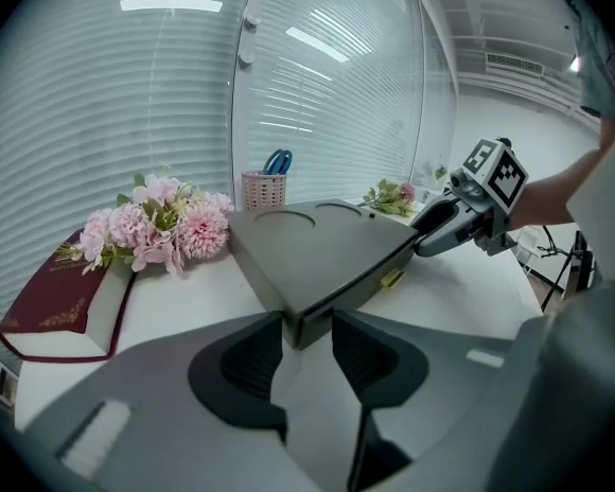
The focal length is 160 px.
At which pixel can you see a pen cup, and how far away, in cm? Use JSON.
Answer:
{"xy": [263, 191], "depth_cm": 25.9}

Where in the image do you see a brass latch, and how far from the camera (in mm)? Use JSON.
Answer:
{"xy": [392, 278], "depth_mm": 183}

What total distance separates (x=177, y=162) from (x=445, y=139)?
2.536 metres

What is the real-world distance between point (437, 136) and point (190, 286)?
1.982 m

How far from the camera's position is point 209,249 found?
0.160 metres

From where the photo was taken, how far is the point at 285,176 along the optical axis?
0.274 m

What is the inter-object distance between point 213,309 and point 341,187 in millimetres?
555

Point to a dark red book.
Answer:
(63, 304)

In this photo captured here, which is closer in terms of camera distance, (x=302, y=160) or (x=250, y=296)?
(x=250, y=296)

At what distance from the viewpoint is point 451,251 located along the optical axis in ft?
0.937

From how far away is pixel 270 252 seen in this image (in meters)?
0.147

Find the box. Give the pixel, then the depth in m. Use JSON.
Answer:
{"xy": [317, 250], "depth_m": 0.145}

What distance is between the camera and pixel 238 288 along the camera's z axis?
0.534 feet

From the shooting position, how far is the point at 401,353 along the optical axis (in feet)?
0.160

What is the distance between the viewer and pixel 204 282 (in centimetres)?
16.2

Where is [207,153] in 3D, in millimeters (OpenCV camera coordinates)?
(-200, -182, 257)

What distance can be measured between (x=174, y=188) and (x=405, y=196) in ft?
1.778

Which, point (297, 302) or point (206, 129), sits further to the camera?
point (206, 129)

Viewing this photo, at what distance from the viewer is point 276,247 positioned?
15.5cm

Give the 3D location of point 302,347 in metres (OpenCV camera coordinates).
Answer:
(-0.004, 0.080, 0.115)

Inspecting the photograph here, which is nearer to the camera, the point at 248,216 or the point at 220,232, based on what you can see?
the point at 220,232
